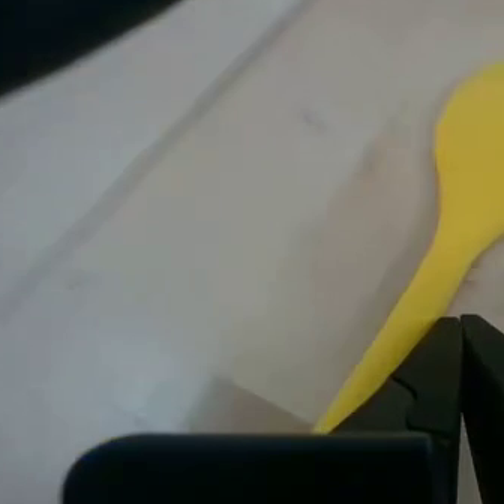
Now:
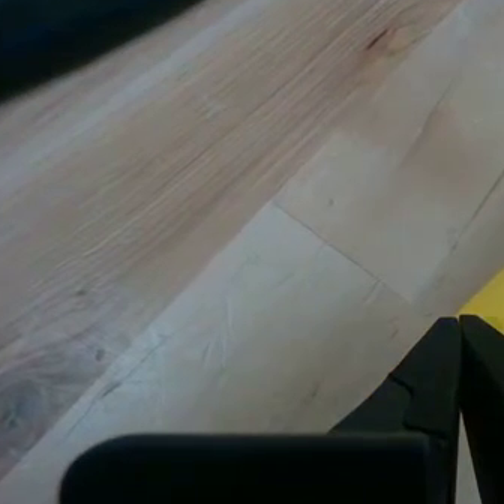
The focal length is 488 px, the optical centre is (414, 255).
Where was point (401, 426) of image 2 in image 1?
on the gripper
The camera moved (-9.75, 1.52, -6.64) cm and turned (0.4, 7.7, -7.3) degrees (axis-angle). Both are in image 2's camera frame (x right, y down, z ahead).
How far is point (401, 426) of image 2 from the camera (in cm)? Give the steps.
Same point in image 1: it moves with the camera, so can't triangulate
Depth by eye: about 6.1 cm
